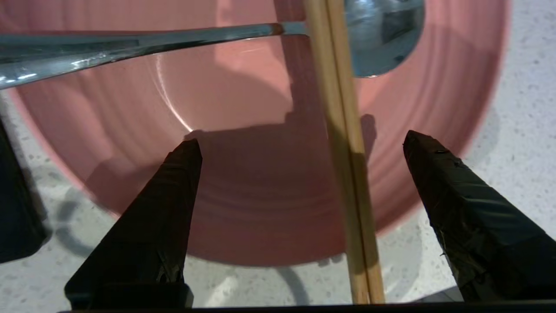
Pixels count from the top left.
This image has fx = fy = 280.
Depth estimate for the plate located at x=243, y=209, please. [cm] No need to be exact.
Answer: It's about 14 centimetres away.
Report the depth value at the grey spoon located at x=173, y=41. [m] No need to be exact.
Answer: 0.11 metres, roughly.
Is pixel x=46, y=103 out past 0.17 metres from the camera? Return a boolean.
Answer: false
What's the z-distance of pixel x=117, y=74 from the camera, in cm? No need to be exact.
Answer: Somewhere near 12 centimetres.
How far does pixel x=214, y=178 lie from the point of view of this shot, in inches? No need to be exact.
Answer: Roughly 5 inches.
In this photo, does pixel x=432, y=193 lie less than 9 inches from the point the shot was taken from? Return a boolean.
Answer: true
